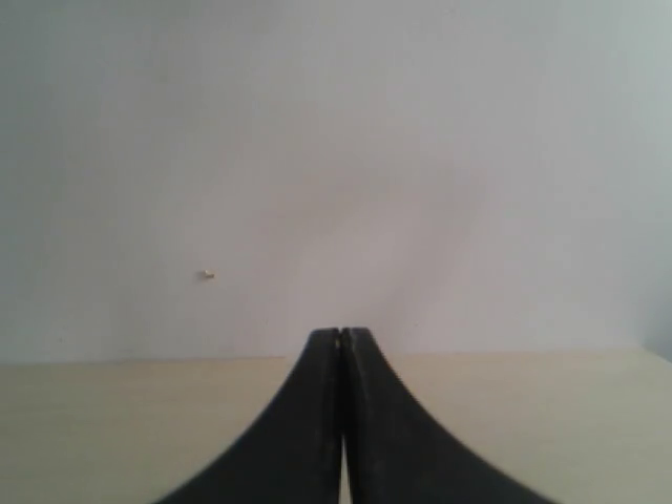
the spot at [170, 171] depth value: 64 centimeters.
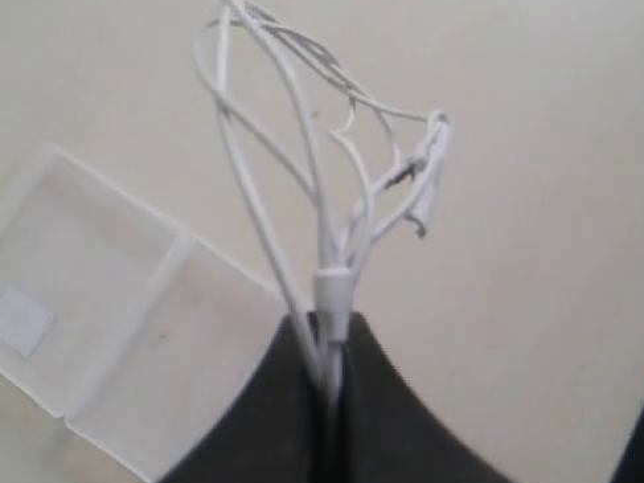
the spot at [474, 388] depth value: 34 centimeters.
